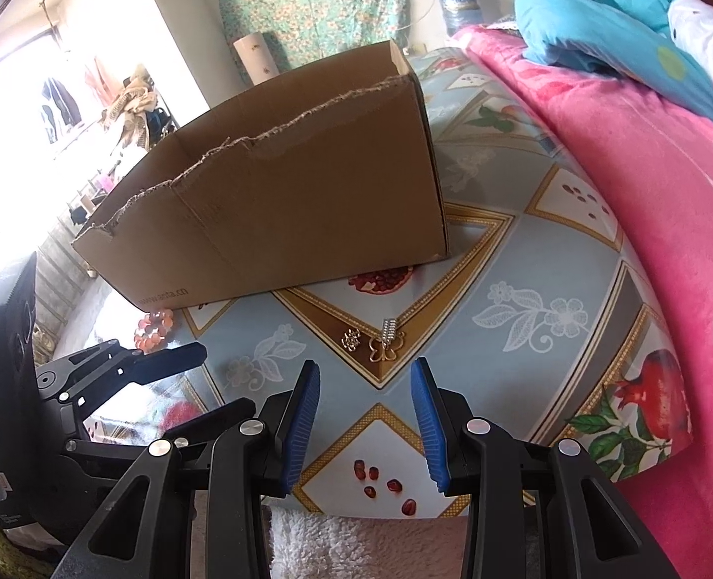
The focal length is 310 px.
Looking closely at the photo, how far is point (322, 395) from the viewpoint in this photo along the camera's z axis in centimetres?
16.1

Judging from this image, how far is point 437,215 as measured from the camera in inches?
6.31

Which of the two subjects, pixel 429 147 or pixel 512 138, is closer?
pixel 429 147

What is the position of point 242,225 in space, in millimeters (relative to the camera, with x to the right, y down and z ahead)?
(-67, -38, 171)

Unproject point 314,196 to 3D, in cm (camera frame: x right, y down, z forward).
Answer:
(-2.2, -4.8, 15.4)

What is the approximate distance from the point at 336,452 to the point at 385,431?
27 millimetres

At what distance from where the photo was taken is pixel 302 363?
0.18 meters

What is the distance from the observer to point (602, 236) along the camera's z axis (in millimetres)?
137

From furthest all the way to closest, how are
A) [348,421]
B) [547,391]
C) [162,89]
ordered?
1. [162,89]
2. [348,421]
3. [547,391]

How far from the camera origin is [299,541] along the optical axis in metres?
0.12

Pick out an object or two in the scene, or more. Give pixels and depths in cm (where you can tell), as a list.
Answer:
- torn cardboard box (289,206): 16.0 cm
- fruit-patterned cloth (533,275): 14.7 cm
- pink floral quilt (634,166)
- blue pillow (608,31)
- pink bead bracelet (154,328)

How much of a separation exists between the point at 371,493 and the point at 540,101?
42.5 cm

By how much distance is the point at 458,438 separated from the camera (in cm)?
7.4

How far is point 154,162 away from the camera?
11.56 inches

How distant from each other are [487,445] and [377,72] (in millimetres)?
335

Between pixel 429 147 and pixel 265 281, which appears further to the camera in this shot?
pixel 265 281

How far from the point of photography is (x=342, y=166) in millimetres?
139

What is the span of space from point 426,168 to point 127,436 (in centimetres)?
29.2
